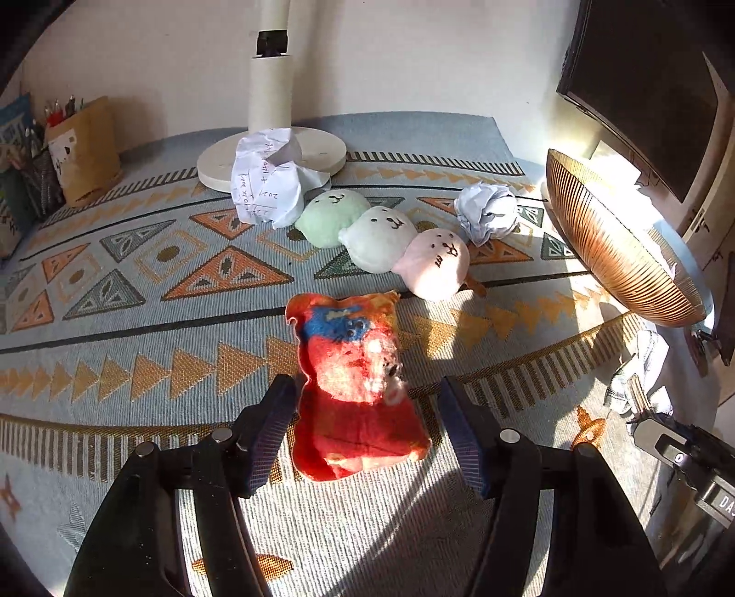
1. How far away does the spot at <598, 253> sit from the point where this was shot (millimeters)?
175mm
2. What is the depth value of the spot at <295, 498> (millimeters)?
95mm
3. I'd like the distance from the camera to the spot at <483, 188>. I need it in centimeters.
19.3cm
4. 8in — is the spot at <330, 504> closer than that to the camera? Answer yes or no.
yes
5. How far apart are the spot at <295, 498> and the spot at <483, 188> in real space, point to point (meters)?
0.232m
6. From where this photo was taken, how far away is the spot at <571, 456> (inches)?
2.4in
